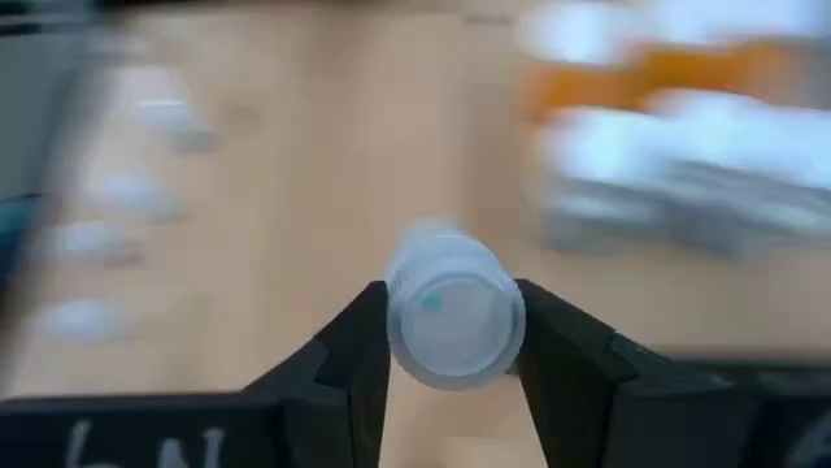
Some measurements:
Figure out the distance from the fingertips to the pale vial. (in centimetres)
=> 1.4
